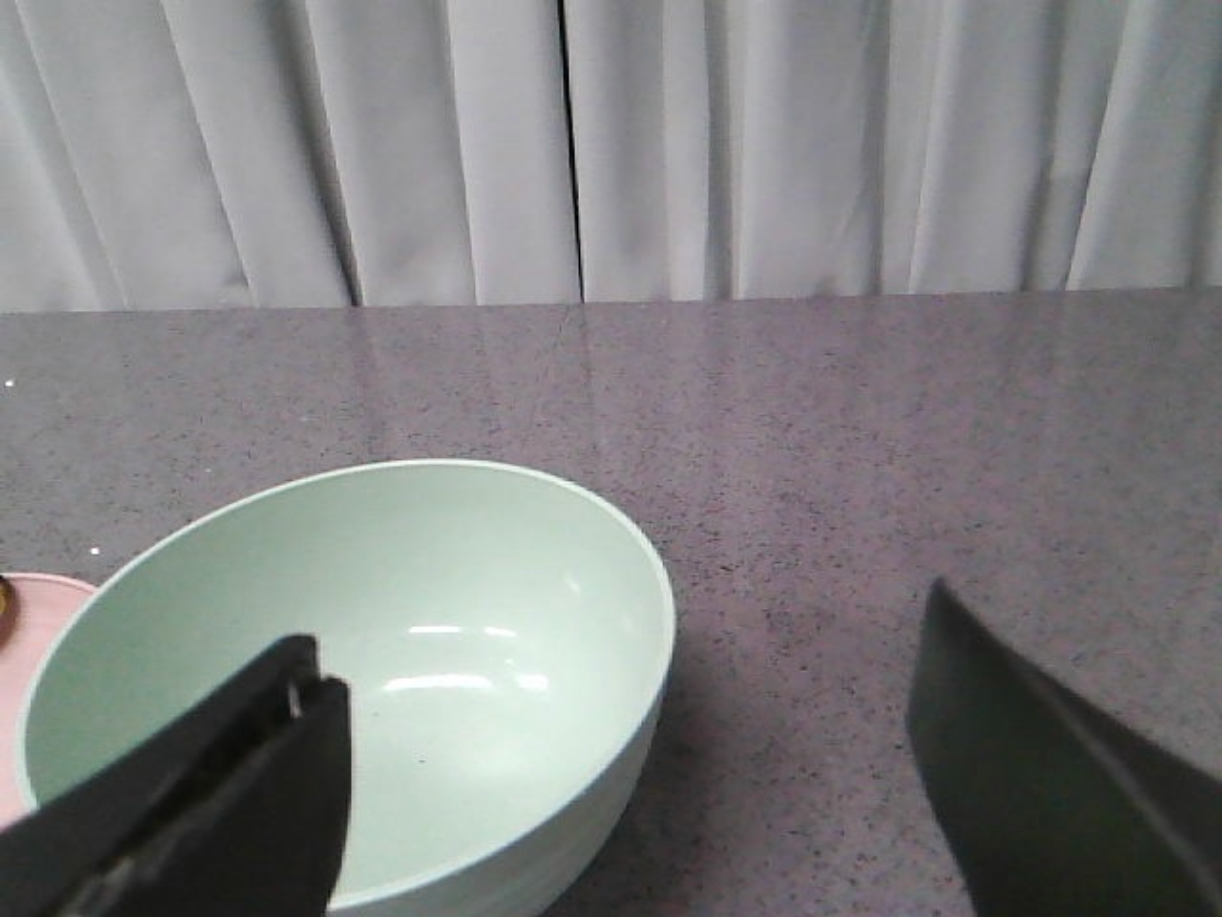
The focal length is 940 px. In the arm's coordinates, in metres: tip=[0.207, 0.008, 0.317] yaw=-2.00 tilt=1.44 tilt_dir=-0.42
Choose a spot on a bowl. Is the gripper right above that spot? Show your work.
Bowl: at (489, 606)
Spot straight below the gripper: below the picture
Gap right in the picture: about -0.069 m
Gap up in the picture: about 0.229 m
Picture right, in the arm's axes = (cos(yaw), sin(yaw)) = (cos(-2.00), sin(-2.00)) = (-0.416, -0.909)
Picture up, in the arm's axes = (-sin(yaw), cos(yaw)) = (0.909, -0.416)
Move = gap right * picture right + gap up * picture up = -0.069 * (-0.416, -0.909) + 0.229 * (0.909, -0.416) = (0.237, -0.033) m
New position = tip + move = (0.207, 0.008) + (0.237, -0.033) = (0.444, -0.025) m
Length of the move = sqrt(0.237^2 + (-0.033)^2) = 0.239 m
Lined up (within 0.02 m)? 0.239 >= 0.02, so no
